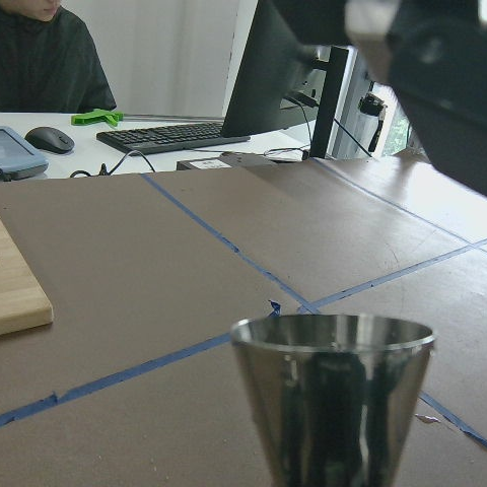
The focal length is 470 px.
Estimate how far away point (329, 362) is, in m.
0.18
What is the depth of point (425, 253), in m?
0.72
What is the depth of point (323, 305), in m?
0.53
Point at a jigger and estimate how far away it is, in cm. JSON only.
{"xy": [333, 397], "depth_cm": 18.1}
